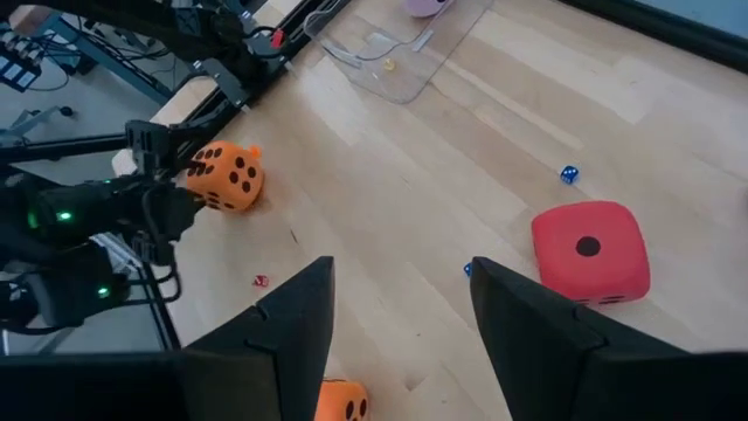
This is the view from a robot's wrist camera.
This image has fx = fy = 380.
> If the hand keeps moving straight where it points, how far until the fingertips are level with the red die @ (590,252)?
About 18.1 centimeters.
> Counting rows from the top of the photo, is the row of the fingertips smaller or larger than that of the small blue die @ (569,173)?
Larger.
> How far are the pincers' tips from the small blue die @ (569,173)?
About 36.4 centimeters.
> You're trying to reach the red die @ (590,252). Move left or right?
Right.
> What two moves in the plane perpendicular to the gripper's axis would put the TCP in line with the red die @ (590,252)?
16.8 centimeters to the right and 8.6 centimeters down.
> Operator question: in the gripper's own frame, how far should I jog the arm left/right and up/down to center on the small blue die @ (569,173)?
20.2 centimeters to the right and 5.2 centimeters down.
